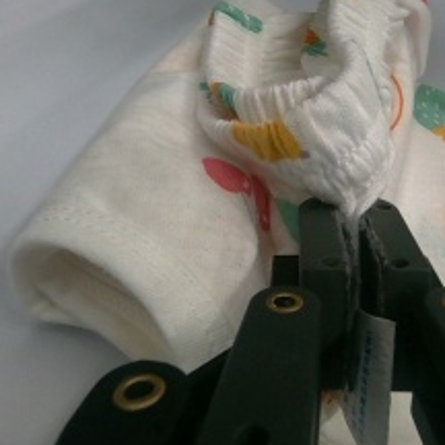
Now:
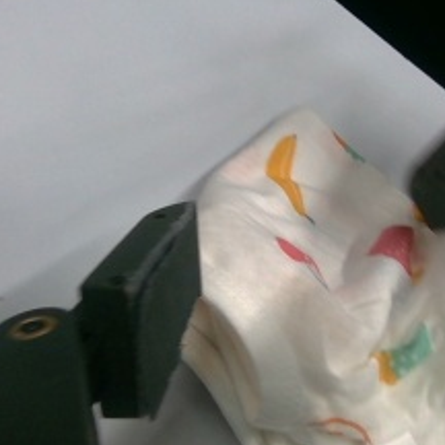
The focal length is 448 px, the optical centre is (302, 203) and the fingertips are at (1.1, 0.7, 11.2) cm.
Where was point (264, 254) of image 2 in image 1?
[182, 185]
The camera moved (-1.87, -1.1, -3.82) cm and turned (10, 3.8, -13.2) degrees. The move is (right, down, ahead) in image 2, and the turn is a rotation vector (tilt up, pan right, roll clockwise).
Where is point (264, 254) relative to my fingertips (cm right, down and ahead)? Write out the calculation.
Match in image 1: (182, 185)
Lens distortion: small
Corrected for the turn = (182, 185) rotated by (-10, -3.8, 13.2) degrees = (148, 232)
Parallax in x = 148 - 264 = -116 px
Pixels from centre = 148 - 302 = -154 px
Depth = (focal length * move right - pixels from centre * move ahead) / parallax = (448 * (-1.87) - (-154) * (-3.82)) / (-116) = (-837.76 - 588.28) / (-116) = -1426.04 / (-116) = 12.3 cm
Right of the camera = (x - centre x) * depth / focal length = (264 - 302) * 12.3 / 448 = -1.0 cm
Down from the camera = (y - centre y) * depth / focal length = (254 - 203) * 12.3 / 448 = 1.4 cm
From the fingertips = (right, down, depth) - fingertips = (-1.0, 1.4, 12.3) - (1.1, 0.7, 11.2) = (-2.1, 0.7, 1.1) cm
If I closed now, would that point be between the fingertips? maybe
